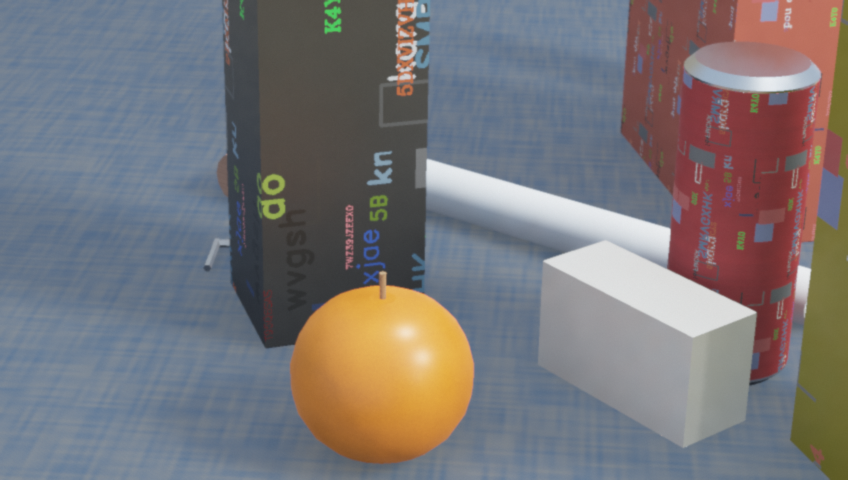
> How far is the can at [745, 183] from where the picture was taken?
~672 millimetres.
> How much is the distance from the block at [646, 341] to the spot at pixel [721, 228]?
~55 millimetres.
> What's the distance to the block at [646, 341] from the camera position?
~670 millimetres.
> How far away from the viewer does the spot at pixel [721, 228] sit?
~682 millimetres.
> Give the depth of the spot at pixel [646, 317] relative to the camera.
~667 millimetres.
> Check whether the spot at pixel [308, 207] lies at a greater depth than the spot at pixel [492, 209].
No.
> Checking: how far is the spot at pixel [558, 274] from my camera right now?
~703 millimetres.
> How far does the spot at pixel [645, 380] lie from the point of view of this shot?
~676 millimetres.
